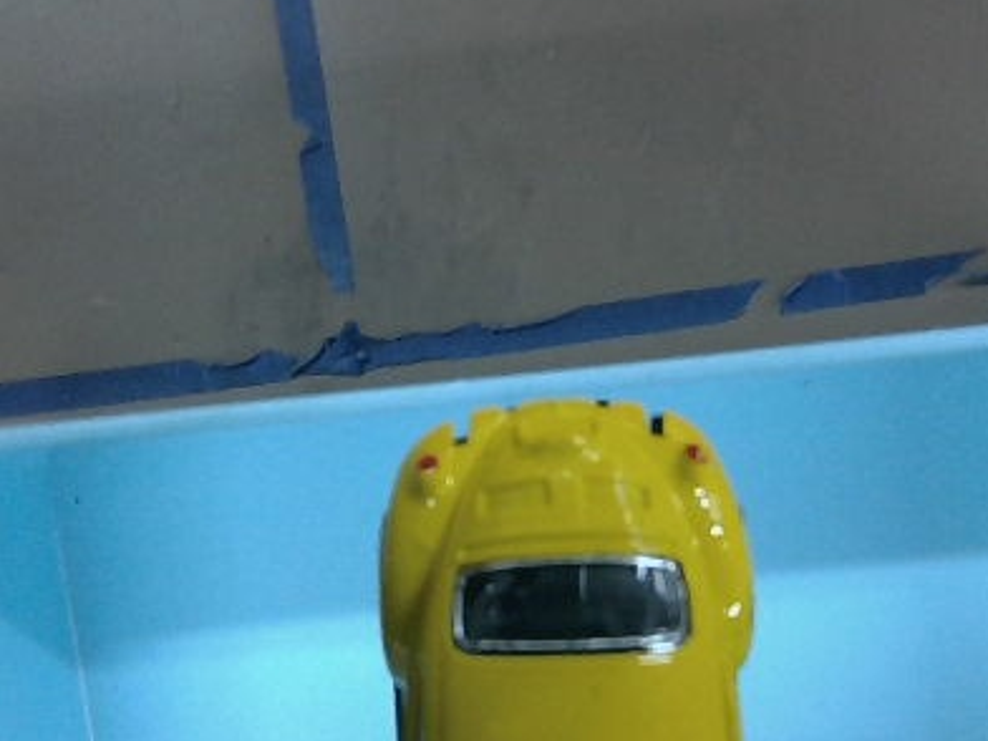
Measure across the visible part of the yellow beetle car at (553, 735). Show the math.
True size ≈ 4.1 cm
Edges: (399, 738), (739, 733)
Apparent size = √((739 - 399)² + (738 - 733)²) = 340 px
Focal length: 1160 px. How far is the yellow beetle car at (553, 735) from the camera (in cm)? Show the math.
Distance = focal length × true size / apparent size = 1160 × 4.1 / 340 = 14.0 cm
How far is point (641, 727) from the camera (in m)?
0.132
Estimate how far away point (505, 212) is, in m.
0.315
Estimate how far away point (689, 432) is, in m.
0.147
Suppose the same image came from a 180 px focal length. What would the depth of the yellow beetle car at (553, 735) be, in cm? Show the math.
Distance = focal length × true size / apparent size = 180 × 4.1 / 340 = 2.2 cm
